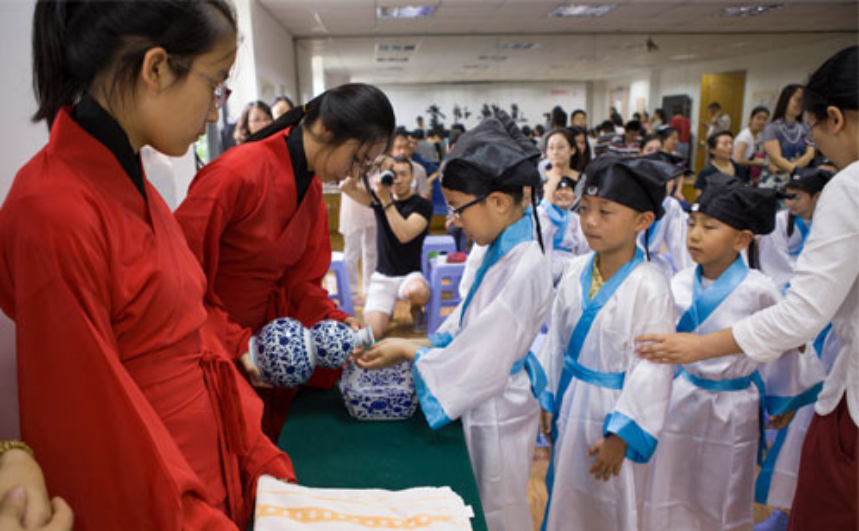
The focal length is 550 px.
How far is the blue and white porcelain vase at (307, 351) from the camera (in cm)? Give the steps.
Opposite edges: (250, 337), (370, 344)
Real size: about 26.5 cm
Size in pixels = sqrt((370 - 250)^2 + (344 - 337)^2) = 120 px
Depth = focal length * real size / size in pixels = 550 * 26.5 / 120 = 121.5 cm
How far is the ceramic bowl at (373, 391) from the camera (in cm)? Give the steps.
Opposite edges: (339, 390), (415, 390)
Real size: about 17.9 cm
Size in pixels = 415 - 339 = 76 px
Depth = focal length * real size / size in pixels = 550 * 17.9 / 76 = 129.5 cm
